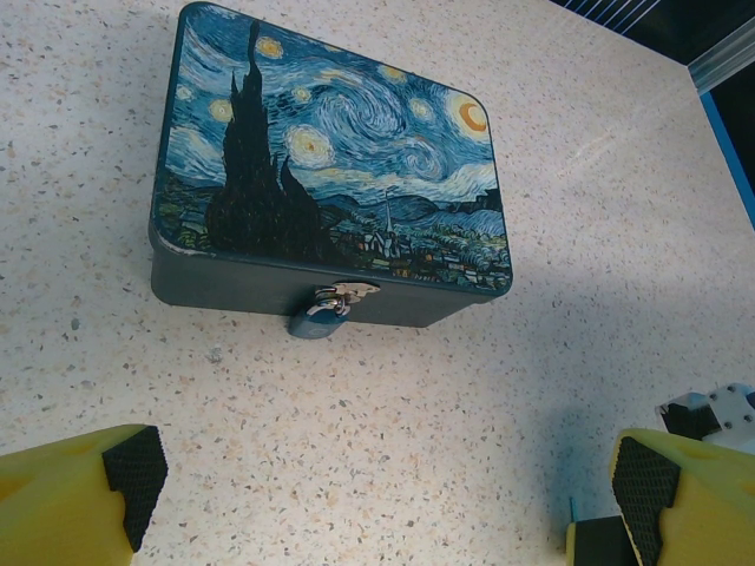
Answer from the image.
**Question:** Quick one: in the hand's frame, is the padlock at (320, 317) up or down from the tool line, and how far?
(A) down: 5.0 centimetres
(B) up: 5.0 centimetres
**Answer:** A

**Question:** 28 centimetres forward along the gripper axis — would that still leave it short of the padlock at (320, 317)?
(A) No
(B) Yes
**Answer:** A

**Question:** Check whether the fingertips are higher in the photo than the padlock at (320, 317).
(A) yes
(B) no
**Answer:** B

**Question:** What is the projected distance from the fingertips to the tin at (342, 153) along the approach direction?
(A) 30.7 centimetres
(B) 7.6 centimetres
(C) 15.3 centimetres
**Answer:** C

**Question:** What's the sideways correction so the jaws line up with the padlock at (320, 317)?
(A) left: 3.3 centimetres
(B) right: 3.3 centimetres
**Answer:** A

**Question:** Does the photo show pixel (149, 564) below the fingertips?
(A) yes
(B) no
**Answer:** A

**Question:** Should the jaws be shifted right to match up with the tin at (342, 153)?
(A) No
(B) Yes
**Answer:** A

